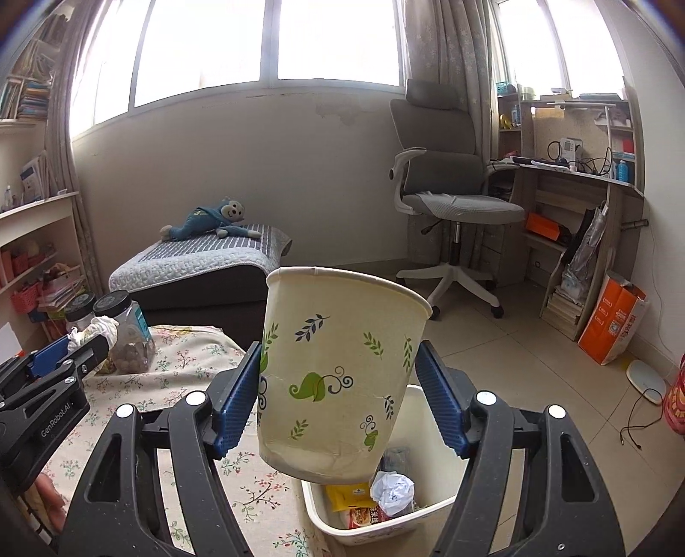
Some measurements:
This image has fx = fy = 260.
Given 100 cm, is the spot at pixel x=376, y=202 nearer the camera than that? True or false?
False.
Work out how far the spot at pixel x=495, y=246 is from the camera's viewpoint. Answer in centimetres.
127.9 cm.
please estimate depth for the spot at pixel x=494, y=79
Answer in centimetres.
106.6 cm.
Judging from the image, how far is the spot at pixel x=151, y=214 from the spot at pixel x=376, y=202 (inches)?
47.6 in.
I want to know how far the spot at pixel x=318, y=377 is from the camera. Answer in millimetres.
87 mm.
